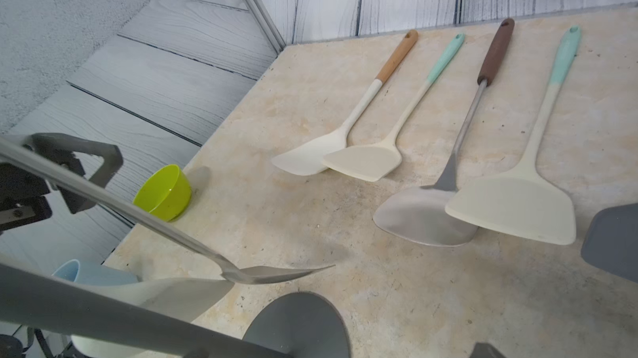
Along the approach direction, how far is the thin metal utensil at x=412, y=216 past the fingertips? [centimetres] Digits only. 16.8
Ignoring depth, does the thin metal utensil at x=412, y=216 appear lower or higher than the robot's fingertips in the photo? higher
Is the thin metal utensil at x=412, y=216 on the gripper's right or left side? right
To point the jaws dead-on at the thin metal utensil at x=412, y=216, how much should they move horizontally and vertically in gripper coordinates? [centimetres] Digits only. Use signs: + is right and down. 6.7, 4.7
